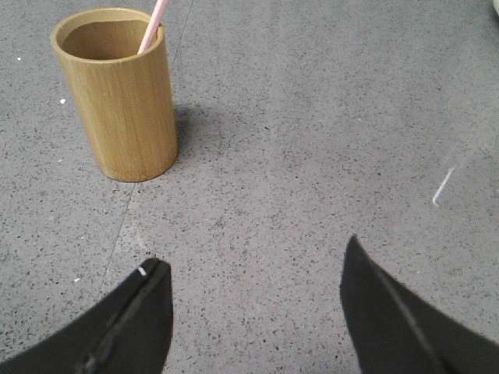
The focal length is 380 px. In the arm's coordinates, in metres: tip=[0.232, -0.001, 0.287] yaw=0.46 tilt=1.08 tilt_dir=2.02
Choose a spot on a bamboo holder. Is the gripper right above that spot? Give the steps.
Bamboo holder: at (121, 93)
Where the gripper would land: below the image
Error right in the image ≈ -0.097 m
Error up in the image ≈ 0.185 m
Image right, in the arm's axes = (cos(yaw), sin(yaw)) = (cos(0.46), sin(0.46)) = (0.896, 0.444)
Image up, in the arm's axes = (-sin(yaw), cos(yaw)) = (-0.444, 0.896)
Move = error right × image right + error up × image up = -0.097 × (0.896, 0.444) + 0.185 × (-0.444, 0.896) = (-0.169, 0.123) m
New position = tip + move = (0.232, -0.001) + (-0.169, 0.123) = (0.063, 0.122) m
Length of the move = √((-0.169)² + 0.123²) = 0.209 m
Lined up (within 0.02 m)? 0.209 ≥ 0.02, so no
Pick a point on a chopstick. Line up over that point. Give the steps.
Chopstick: at (153, 26)
Where the gripper would land: below the image
Error right in the image ≈ -0.074 m
Error up in the image ≈ 0.233 m
Image right, in the arm's axes = (cos(yaw), sin(yaw)) = (cos(0.46), sin(0.46)) = (0.896, 0.444)
Image up, in the arm's axes = (-sin(yaw), cos(yaw)) = (-0.444, 0.896)
Move = error right × image right + error up × image up = -0.074 × (0.896, 0.444) + 0.233 × (-0.444, 0.896) = (-0.170, 0.176) m
New position = tip + move = (0.232, -0.001) + (-0.170, 0.176) = (0.062, 0.175) m
Length of the move = √((-0.170)² + 0.176²) = 0.245 m
Lined up to begin with (within 0.02 m)? 0.245 ≥ 0.02, so no
